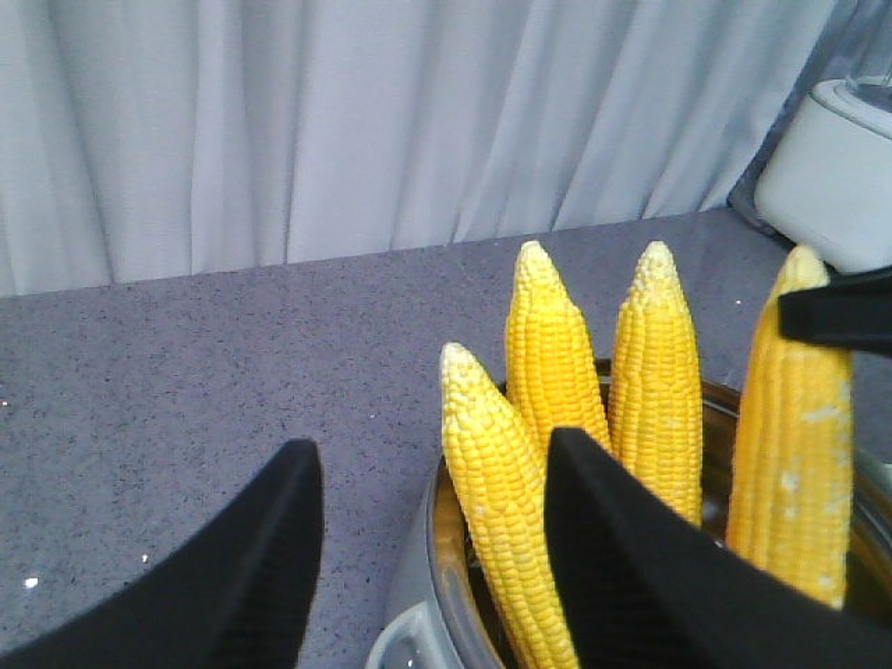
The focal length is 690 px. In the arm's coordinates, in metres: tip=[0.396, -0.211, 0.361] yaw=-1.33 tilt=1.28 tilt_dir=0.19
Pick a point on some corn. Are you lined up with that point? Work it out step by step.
Corn: at (790, 494)
Spot straight below the gripper: below the picture
Error right in the picture ≈ 0.121 m
Error up in the picture ≈ 0.053 m
Picture right, in the arm's axes = (cos(yaw), sin(yaw)) = (cos(-1.33), sin(-1.33)) = (0.238, -0.971)
Picture up, in the arm's axes = (-sin(yaw), cos(yaw)) = (0.971, 0.238)
Move = error right × picture right + error up × picture up = 0.121 × (0.238, -0.971) + 0.053 × (0.971, 0.238) = (0.080, -0.105) m
Goal = tip + move = (0.396, -0.211) + (0.080, -0.105) = (0.476, -0.316) m
Distance to move = √(0.080² + (-0.105)²) = 0.132 m
Lined up (within 0.02 m)? 0.132 ≥ 0.02, so no
